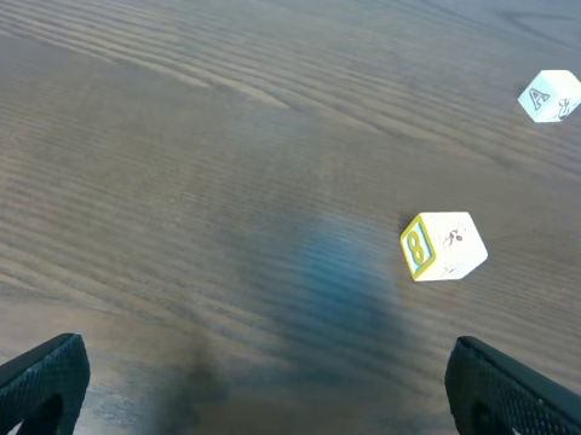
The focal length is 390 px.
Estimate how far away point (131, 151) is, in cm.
25.2
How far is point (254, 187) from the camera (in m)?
0.249
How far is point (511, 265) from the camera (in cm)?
24.4
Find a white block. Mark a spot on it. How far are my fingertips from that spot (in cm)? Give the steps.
Where the fingertips would meet: at (260, 357), depth ≈ 9.5 cm
White block: at (556, 92), depth ≈ 30.8 cm
Ahead = object depth - fingertip depth = 30.8 - 9.5 = 21.3 cm
Right of the fingertips ≈ 23.2 cm
Down from the fingertips ≈ -13.3 cm
Straight-line distance = √(ahead² + right² + down²) = √(21.3² + 23.2² + (-13.3)²) = 34.2 cm
